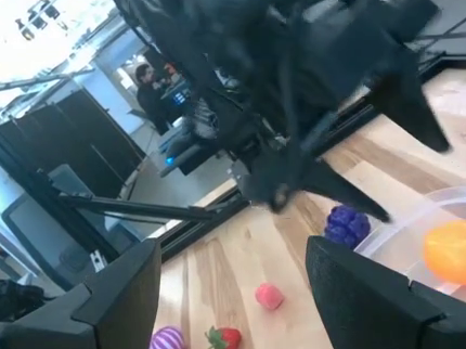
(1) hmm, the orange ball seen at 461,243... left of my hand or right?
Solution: Right
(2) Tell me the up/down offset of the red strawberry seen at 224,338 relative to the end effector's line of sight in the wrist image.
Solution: Down 25.4 cm
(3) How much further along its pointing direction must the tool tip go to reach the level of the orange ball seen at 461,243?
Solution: 15.7 cm
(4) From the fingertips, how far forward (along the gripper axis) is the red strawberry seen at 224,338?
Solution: 22.9 cm
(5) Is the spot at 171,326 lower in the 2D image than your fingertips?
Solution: Yes
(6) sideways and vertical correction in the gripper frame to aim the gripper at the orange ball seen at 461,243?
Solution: Right 20.3 cm; down 8.6 cm
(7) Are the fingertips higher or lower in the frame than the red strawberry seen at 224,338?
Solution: Higher
